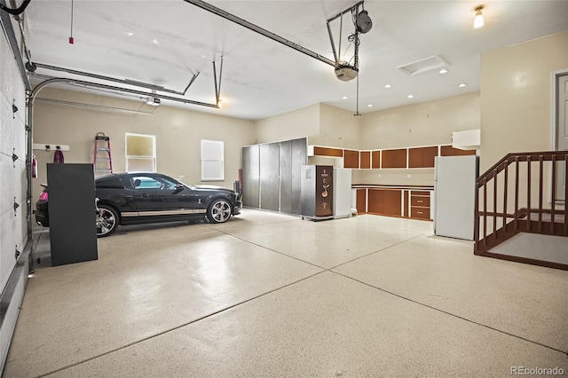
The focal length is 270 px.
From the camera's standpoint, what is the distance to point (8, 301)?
2.04 metres

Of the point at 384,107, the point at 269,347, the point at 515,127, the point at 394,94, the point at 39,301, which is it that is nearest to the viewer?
the point at 269,347

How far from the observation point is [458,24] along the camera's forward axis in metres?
3.99

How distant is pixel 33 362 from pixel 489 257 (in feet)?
17.4

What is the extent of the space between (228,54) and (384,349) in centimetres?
514

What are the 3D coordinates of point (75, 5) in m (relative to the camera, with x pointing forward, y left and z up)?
(3.56, 2.79, 2.45)

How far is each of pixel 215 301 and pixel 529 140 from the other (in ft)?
17.8

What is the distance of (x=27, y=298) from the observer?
105 inches

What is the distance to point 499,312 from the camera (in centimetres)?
237

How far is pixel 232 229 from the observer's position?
6.17 m

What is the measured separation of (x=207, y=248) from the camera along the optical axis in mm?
4551

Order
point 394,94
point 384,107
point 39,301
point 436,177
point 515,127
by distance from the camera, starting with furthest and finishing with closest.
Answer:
point 384,107 > point 394,94 > point 436,177 > point 515,127 > point 39,301

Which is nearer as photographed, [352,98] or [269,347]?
[269,347]

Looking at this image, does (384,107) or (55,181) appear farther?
(384,107)

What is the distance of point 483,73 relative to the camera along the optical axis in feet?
16.0

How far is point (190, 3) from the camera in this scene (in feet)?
10.5

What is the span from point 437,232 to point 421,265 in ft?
7.38

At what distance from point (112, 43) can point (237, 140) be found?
6.03 meters

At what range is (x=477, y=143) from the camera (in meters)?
4.97

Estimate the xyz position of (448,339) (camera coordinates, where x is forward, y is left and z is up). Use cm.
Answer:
(198, -122, -112)

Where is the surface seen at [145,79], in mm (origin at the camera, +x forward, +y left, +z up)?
(6258, 3271, 2581)

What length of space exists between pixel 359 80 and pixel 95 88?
260 inches

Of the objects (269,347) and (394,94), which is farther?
(394,94)
